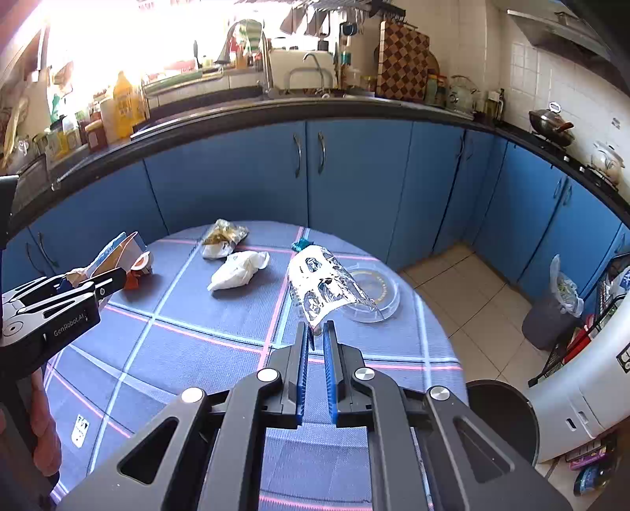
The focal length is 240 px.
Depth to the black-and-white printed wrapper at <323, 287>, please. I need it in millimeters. 132
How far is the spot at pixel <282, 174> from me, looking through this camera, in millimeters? 555
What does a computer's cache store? Recently or frequently used data for quick access
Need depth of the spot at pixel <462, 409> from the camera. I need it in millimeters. 51
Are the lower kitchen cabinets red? No, the lower cabinets are blue.
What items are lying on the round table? Crumpled wrappers, a white crumpled piece, a printed wrapper and a clear plastic lid or dish
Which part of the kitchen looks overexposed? The window area above the sink
